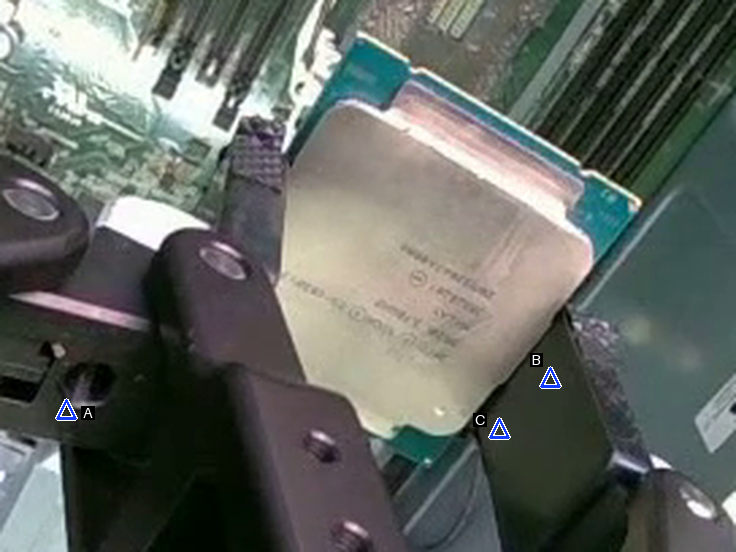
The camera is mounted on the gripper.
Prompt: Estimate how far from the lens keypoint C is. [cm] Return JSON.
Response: {"answer_cm": 15.6}

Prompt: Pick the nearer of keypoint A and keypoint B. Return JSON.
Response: {"answer": "keypoint A"}

